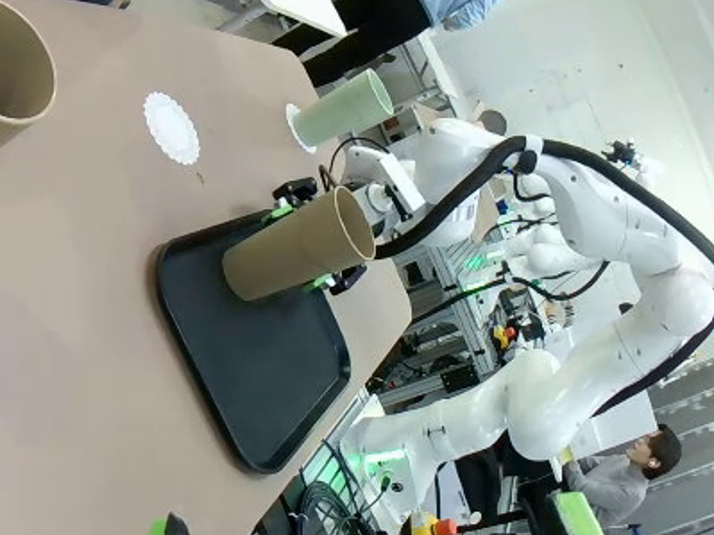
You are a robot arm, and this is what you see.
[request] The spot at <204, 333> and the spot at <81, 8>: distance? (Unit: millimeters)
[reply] 401 millimeters
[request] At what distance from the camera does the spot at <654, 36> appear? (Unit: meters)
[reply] 4.416 meters
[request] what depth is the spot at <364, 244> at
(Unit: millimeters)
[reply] 723 millimeters
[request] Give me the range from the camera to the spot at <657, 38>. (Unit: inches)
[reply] 174.9 inches
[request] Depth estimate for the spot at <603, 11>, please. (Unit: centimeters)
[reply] 444.0 centimeters
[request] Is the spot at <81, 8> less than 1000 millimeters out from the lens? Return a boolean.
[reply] true
